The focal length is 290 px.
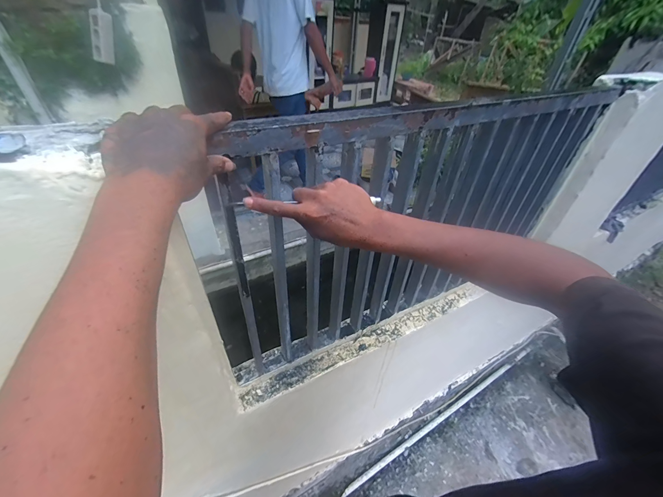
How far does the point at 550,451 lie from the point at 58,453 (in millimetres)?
2514

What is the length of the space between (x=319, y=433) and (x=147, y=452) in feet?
3.991

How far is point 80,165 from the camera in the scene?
25.4 cm

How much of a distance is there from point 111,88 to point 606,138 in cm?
162.1

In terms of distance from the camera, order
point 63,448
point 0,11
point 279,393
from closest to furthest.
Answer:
point 63,448 → point 279,393 → point 0,11

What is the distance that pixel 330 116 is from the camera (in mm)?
403

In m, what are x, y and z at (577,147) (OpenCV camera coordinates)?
(0.691, -0.283, 0.812)

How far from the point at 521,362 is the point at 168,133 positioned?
2761 mm

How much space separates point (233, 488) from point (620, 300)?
110.5cm

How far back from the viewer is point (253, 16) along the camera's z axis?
1.831 meters

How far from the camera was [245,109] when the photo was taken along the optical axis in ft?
7.524

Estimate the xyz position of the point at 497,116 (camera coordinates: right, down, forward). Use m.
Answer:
(0.320, -0.254, 0.556)

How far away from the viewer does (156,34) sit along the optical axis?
40.79 inches

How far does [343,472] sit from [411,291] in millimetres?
1266

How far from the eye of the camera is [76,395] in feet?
0.439

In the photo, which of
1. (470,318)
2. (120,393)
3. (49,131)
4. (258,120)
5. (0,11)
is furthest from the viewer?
(470,318)

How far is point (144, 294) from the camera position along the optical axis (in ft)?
0.604

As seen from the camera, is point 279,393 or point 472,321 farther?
point 472,321

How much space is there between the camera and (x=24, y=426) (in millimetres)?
122

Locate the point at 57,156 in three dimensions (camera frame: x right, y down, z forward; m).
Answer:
(-0.232, -0.078, 0.245)

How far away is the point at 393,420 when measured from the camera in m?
1.426

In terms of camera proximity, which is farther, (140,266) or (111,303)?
(140,266)

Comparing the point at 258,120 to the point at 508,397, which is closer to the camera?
the point at 258,120
